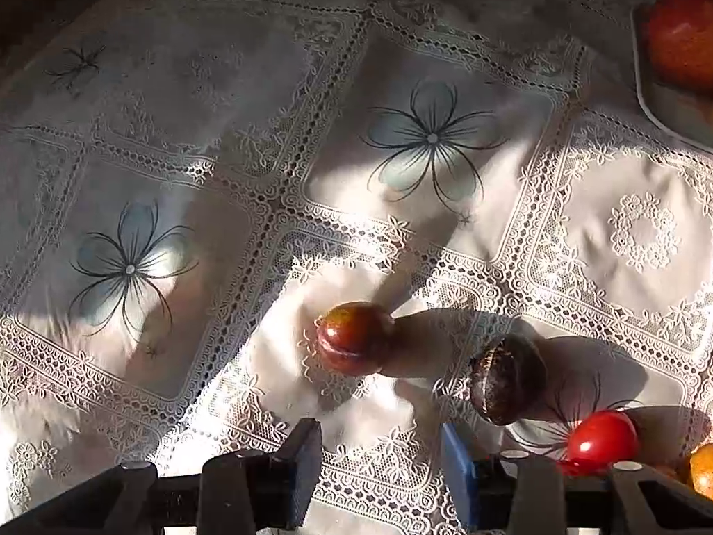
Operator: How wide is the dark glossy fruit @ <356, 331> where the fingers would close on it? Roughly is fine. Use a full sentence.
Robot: The breadth of the dark glossy fruit @ <356, 331> is about 34 mm.
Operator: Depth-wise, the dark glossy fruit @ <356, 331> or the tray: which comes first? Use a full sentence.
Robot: From the camera's viewpoint, the closer of the dark glossy fruit @ <356, 331> and the tray is the dark glossy fruit.
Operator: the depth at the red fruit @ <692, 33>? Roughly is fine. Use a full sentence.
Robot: From the lens, the red fruit @ <692, 33> is about 247 mm away.
